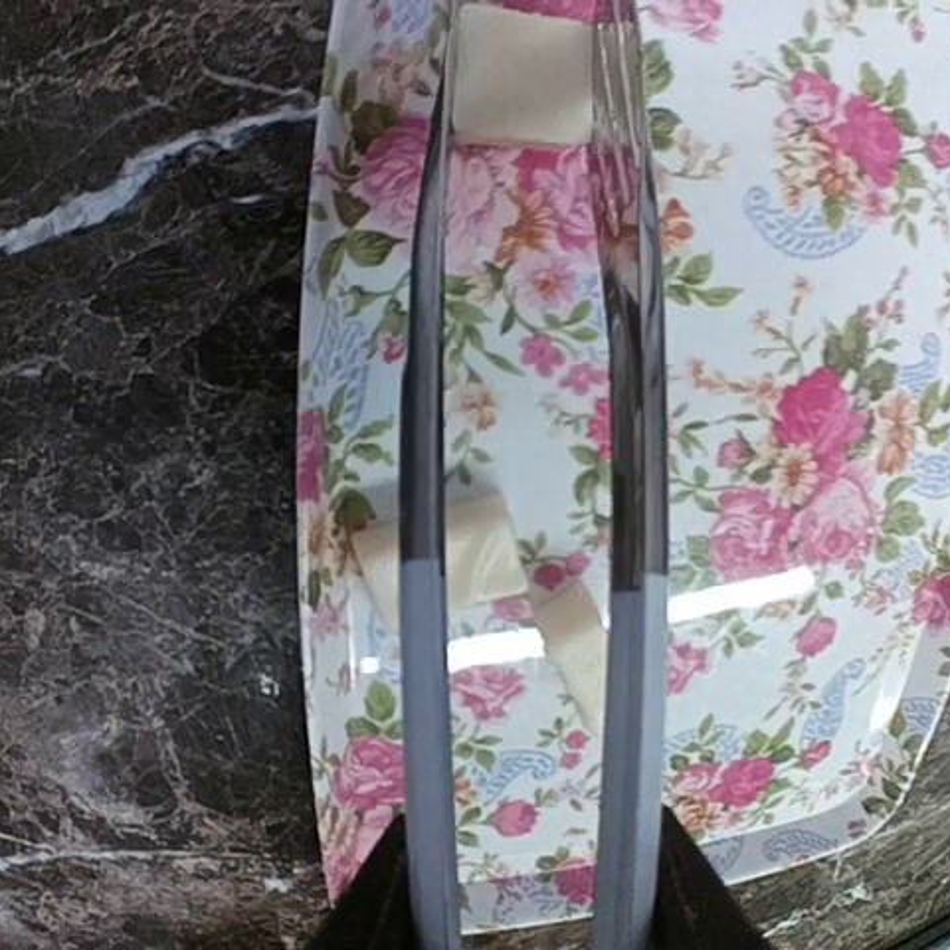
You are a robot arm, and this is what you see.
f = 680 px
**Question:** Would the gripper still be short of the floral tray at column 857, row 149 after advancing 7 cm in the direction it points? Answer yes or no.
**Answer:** yes

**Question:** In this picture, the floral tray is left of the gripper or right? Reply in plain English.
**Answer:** Confirmed: right.

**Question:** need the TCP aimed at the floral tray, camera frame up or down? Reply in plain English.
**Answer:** Up, in the camera frame.

